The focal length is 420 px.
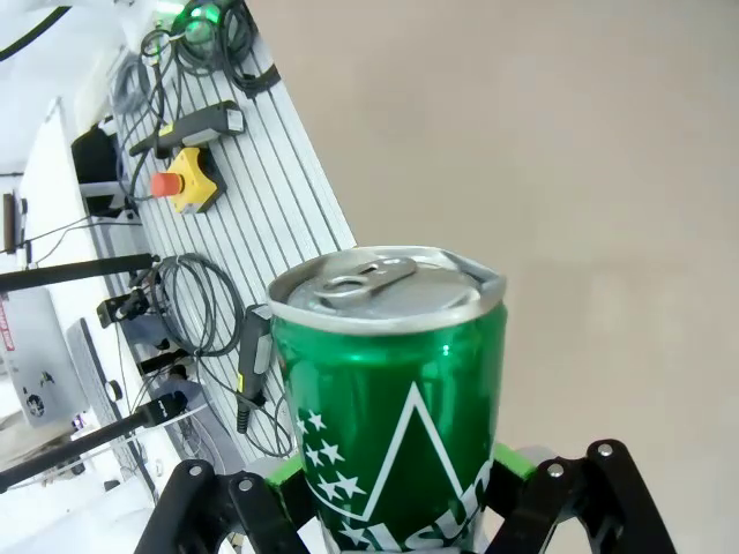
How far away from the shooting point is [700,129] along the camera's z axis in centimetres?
20.4

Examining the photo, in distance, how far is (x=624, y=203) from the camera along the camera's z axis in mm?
249

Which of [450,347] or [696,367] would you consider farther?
[696,367]

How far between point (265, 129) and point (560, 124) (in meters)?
0.418

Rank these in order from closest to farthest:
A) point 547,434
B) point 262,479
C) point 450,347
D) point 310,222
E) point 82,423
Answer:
point 450,347 → point 262,479 → point 547,434 → point 310,222 → point 82,423

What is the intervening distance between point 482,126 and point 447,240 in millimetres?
93

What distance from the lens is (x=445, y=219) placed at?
323 millimetres

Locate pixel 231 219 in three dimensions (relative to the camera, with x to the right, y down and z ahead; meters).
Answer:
(-0.196, -0.108, 0.620)

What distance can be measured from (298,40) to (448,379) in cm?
38.0

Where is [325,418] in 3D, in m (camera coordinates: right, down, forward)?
(-0.007, 0.026, 0.083)

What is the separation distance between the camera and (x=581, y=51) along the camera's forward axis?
0.236 metres

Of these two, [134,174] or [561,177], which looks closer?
[561,177]

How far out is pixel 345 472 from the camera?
85mm

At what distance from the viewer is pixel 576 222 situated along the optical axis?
10.61 inches

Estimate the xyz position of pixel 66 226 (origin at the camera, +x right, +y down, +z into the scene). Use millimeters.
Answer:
(-647, -140, 766)

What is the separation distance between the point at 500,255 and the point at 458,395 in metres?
0.248

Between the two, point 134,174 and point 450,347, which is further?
point 134,174

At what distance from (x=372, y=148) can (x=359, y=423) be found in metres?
0.299

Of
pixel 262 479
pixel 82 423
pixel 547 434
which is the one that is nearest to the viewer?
pixel 262 479

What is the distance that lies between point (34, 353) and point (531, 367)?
108.5 cm

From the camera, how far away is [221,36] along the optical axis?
0.529 m

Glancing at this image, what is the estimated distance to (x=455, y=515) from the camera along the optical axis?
8.8 cm

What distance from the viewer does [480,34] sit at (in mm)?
269
